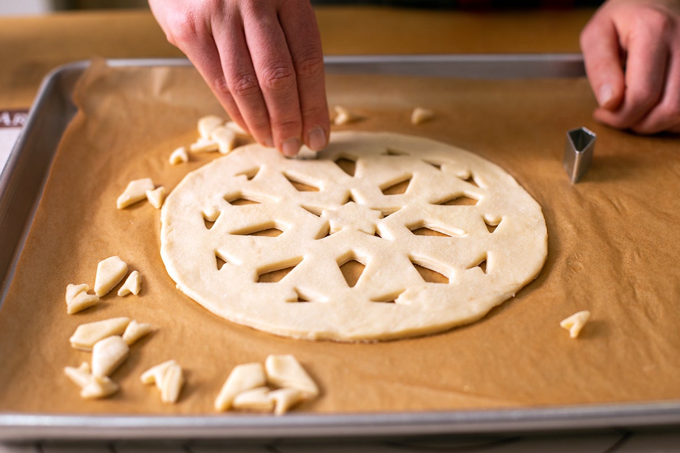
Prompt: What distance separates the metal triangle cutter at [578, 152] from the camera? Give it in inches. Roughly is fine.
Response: 25in

